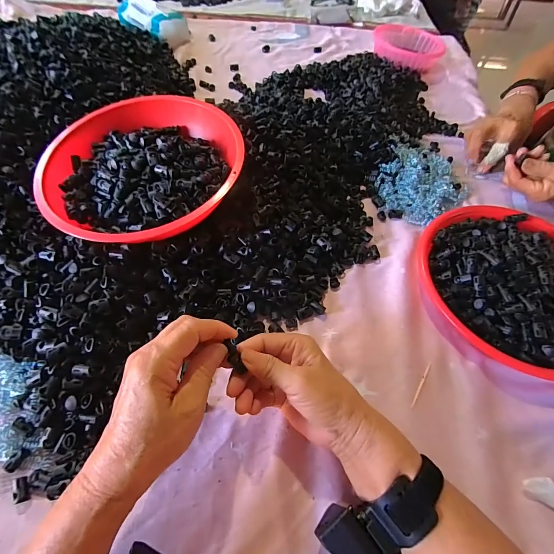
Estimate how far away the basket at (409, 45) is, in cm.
75.1
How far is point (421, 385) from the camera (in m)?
0.34
